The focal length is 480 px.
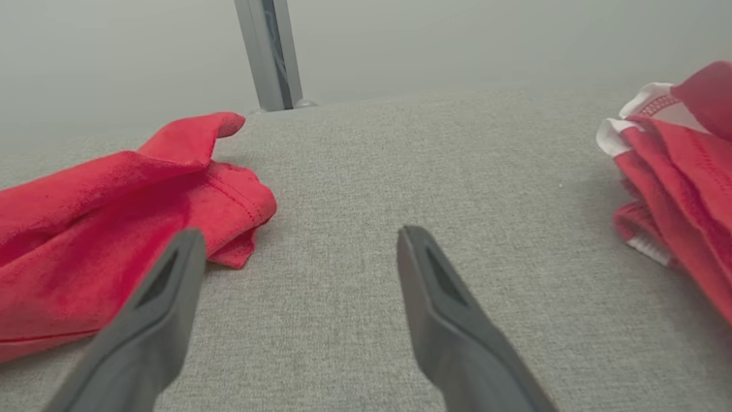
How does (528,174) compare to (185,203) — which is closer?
(185,203)

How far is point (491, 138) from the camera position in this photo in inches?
13.19

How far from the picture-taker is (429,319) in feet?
0.283

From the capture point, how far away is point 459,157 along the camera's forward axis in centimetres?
31.7

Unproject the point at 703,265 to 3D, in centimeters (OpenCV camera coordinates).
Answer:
(12.5, 2.2, 19.7)

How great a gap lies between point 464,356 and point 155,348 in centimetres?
4.9

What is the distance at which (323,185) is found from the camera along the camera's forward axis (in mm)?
298

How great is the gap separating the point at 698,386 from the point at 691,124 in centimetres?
13.2

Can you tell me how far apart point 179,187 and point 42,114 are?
0.636 metres

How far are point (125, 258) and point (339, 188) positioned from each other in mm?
131

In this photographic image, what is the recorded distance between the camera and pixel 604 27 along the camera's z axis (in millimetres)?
682

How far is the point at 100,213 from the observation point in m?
0.202

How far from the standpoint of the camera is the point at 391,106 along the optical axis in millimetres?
409

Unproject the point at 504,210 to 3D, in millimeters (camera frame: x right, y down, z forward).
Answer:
(71, 2, 267)

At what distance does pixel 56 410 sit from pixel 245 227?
0.181 m

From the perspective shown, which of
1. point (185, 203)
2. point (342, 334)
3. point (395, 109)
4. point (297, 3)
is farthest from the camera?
point (297, 3)

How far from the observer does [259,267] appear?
0.786 feet

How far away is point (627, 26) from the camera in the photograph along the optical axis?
68.2 centimetres

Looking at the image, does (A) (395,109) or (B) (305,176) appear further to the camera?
(A) (395,109)

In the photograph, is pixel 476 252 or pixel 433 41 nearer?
pixel 476 252

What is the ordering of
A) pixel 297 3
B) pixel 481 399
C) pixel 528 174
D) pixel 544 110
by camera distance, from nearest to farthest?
pixel 481 399
pixel 528 174
pixel 544 110
pixel 297 3

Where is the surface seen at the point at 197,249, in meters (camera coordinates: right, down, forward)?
(-0.034, 0.009, 0.093)

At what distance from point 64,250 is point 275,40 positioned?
1.796 ft
